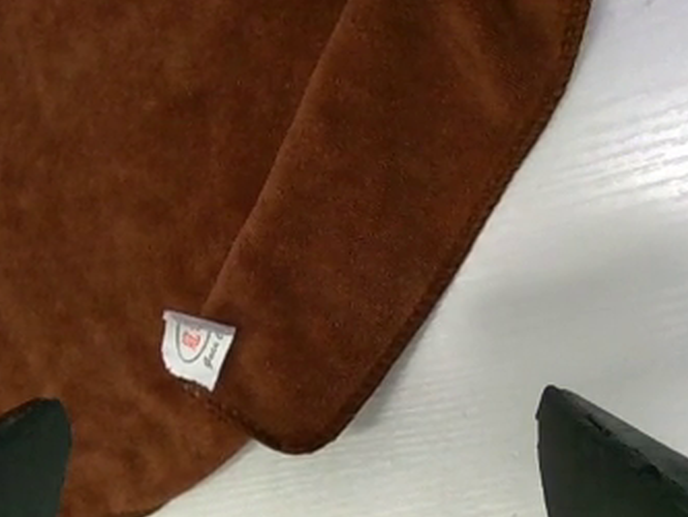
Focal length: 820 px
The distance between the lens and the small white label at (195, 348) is 28.6 centimetres.
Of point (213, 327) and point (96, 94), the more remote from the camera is point (96, 94).
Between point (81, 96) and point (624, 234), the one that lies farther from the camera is point (81, 96).
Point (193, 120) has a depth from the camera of 31.0 centimetres.
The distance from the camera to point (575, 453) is 12.7 centimetres.
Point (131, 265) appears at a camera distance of 32.3 centimetres.
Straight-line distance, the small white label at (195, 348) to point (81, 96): 11.6 centimetres.
